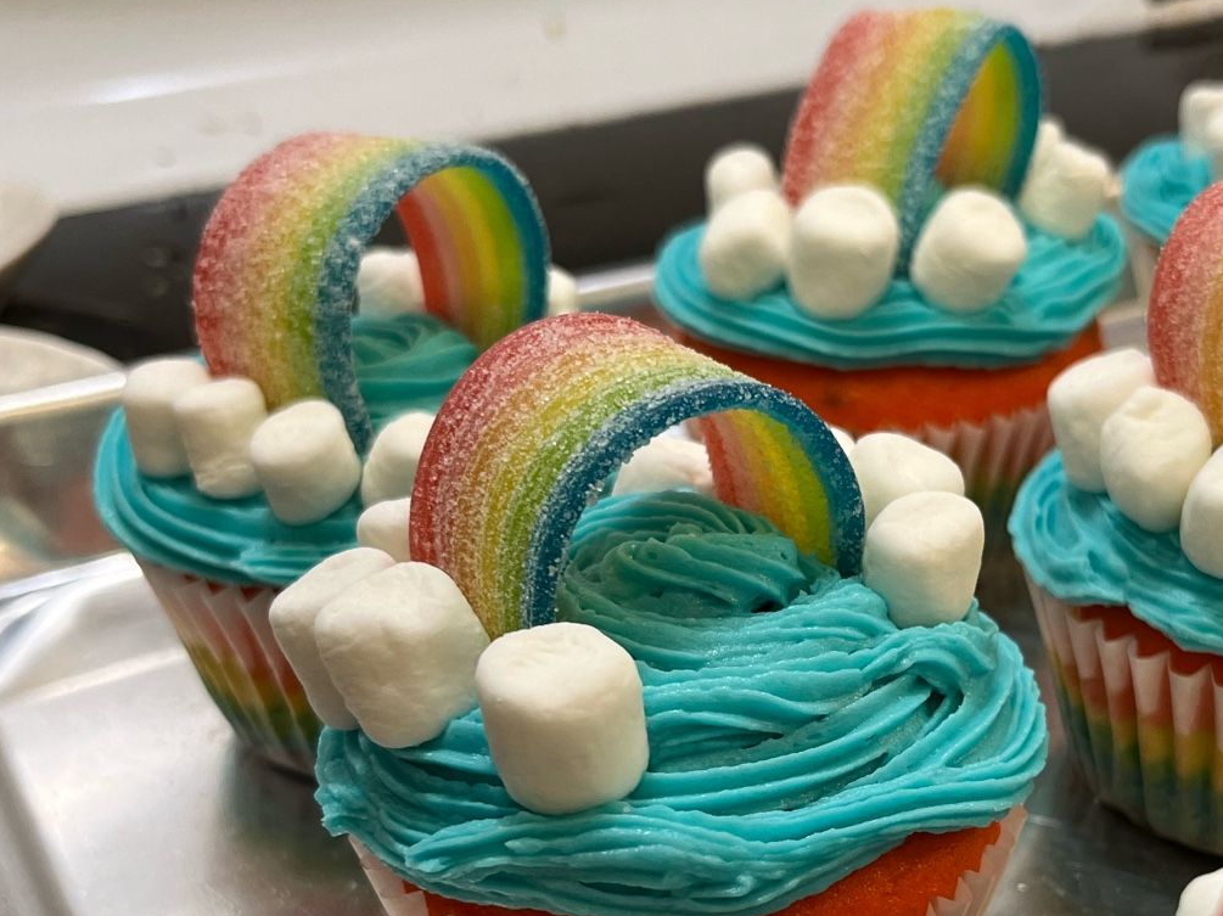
Does the cupcake @ x=668, y=747 lie beyond 7 inches of the camera?
yes

Please tell me the depth of the blue frosting @ x=722, y=728 as seen from the camera.
11.2 inches

Please tell me whether the spot at pixel x=6, y=600 or the spot at pixel x=544, y=377 is farther from the camera.
the spot at pixel x=6, y=600

Range to the arched rainbow candy @ x=585, y=433?
10.9 inches

How far into the scene is the spot at pixel x=59, y=819, counting from the camera?
14.2 inches

Distance from the arched rainbow candy @ x=585, y=433 to the cupcake @ x=668, y=747?
1.2 inches

Report the depth value at the spot at pixel x=696, y=714.
11.1 inches

